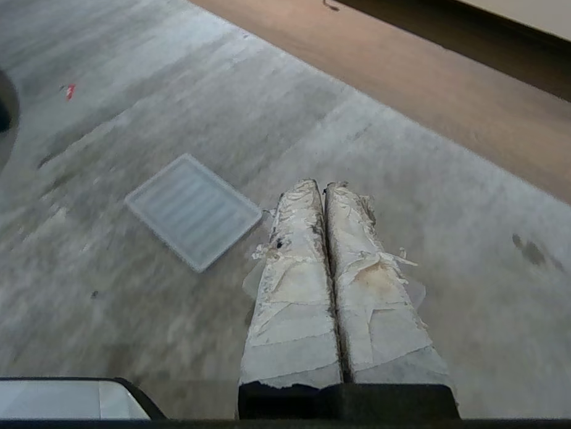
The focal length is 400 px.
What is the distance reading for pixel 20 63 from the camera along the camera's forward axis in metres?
1.211

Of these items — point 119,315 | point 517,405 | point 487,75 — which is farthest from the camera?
point 487,75

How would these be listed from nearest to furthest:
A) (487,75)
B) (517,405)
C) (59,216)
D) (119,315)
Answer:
(517,405)
(119,315)
(59,216)
(487,75)

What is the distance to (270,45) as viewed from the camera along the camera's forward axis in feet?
3.875

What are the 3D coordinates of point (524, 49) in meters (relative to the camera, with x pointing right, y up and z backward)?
(0.671, 0.464, -1.105)

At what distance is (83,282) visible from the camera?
30.62 inches

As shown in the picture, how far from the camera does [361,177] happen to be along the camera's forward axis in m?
0.879

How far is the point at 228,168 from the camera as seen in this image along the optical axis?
0.916 metres

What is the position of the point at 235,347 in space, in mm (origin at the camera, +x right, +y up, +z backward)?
(-88, -232, -688)

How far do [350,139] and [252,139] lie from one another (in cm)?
23.6

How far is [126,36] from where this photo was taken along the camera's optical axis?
1254 millimetres

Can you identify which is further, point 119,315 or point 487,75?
point 487,75

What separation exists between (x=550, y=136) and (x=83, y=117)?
1169 millimetres

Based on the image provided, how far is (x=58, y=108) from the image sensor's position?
1.078 meters

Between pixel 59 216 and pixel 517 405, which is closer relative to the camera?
pixel 517 405

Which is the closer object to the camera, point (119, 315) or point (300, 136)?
point (119, 315)

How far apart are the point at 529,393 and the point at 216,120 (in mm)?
863

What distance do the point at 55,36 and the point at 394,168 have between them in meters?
1.166

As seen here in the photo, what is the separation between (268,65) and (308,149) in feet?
1.119

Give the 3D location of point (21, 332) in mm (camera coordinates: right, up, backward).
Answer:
(-488, -218, -728)

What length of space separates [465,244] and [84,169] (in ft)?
2.838

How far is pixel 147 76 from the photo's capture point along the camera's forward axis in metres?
1.130

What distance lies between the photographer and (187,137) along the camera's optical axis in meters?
0.981
